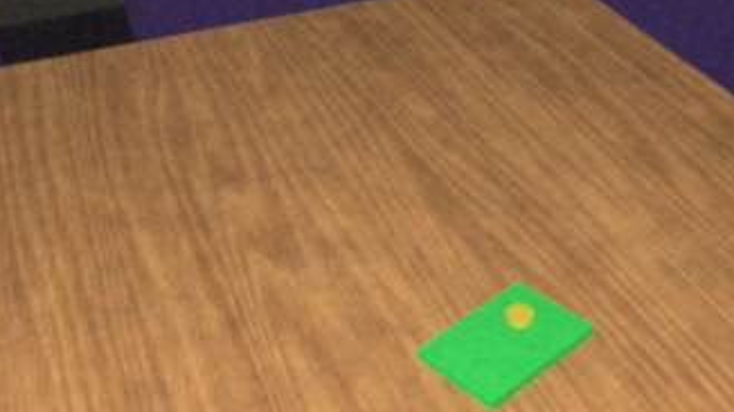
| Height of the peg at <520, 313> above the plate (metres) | 0.007 |
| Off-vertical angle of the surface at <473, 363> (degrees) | 90 |
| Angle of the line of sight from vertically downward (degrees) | 56 |
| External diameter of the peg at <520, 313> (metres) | 0.027 |
